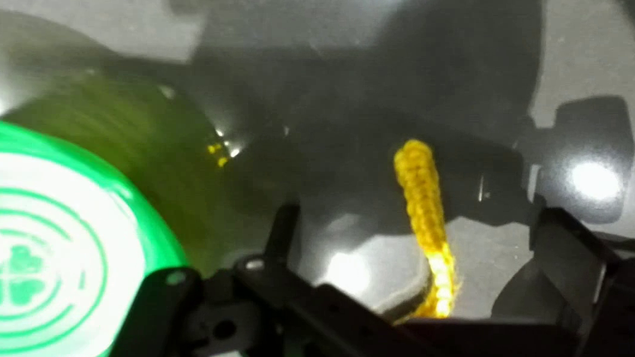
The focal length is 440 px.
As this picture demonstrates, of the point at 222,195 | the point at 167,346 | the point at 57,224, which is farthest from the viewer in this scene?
the point at 222,195

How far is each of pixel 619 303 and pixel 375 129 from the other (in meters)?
0.084

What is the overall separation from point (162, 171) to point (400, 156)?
80 millimetres

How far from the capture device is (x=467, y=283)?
0.164 m

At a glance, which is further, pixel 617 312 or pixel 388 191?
pixel 388 191

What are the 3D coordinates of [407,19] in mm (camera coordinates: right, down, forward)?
(28, -50, 137)

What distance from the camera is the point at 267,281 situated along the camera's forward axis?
0.108m

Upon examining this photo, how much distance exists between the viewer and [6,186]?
130 millimetres

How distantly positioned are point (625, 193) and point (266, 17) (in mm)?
138

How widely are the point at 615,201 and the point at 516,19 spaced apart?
0.076m

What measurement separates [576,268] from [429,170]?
0.177ft

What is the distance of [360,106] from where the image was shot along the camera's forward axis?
145 mm

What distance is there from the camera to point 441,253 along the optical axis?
0.149 metres

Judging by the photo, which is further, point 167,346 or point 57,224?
point 57,224

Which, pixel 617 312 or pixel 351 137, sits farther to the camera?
pixel 351 137

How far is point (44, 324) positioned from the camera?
14.2 cm

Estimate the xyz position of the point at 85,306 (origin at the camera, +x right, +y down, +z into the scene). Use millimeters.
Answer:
(-72, 40, 141)

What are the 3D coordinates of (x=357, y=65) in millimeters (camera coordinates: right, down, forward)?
(13, -36, 141)

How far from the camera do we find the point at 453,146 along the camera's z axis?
0.148 m

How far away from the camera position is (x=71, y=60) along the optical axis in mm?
142

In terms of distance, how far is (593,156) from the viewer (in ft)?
0.488

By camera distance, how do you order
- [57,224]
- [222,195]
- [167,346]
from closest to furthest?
[167,346] < [57,224] < [222,195]

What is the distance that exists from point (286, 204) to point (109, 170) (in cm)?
5.6
